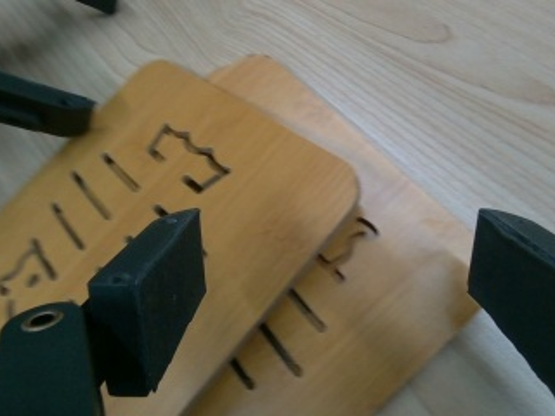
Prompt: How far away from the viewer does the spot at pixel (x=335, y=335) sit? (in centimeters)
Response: 12.0 centimeters

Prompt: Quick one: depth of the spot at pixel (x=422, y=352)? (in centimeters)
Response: 11.2 centimeters

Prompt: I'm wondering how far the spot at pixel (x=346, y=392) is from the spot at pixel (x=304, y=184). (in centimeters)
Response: 7.1 centimeters

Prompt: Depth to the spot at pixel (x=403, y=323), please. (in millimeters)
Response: 116 millimeters

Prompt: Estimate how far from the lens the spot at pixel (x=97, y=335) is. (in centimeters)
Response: 6.6 centimeters

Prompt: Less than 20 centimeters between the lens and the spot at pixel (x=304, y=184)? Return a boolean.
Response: True

